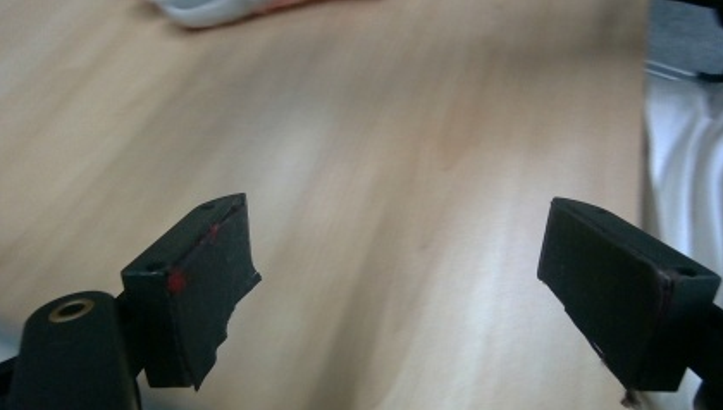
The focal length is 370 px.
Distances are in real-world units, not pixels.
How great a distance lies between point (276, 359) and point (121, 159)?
0.165m

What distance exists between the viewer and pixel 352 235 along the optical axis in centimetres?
22.5

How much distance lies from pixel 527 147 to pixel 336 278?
0.522 ft

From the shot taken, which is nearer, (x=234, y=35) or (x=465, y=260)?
(x=465, y=260)

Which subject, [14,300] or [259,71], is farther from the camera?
[259,71]

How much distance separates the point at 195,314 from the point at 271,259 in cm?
14.8

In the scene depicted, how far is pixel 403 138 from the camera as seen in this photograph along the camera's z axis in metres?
0.257

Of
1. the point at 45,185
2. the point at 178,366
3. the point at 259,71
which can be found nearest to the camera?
the point at 178,366

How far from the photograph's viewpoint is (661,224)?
0.774 ft

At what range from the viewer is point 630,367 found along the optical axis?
70mm

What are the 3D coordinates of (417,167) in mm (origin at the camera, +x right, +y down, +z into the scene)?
(37, -24, 247)

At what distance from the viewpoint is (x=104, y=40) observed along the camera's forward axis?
28.8 cm

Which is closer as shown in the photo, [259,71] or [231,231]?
[231,231]

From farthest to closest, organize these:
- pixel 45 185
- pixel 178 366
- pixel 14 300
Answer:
1. pixel 45 185
2. pixel 14 300
3. pixel 178 366

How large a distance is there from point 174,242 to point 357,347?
0.146 m

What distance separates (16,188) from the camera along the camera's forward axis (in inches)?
9.08

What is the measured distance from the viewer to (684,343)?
6.5 centimetres

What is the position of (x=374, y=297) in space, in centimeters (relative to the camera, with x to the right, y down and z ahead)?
(0.7, 5.2, 21.0)

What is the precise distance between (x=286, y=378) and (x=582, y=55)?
32.0cm

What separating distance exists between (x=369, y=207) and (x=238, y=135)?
0.338 feet

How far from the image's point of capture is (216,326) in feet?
0.256

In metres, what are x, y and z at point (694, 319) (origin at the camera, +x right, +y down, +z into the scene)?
(0.057, 0.020, 0.064)

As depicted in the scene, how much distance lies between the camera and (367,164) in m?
0.247
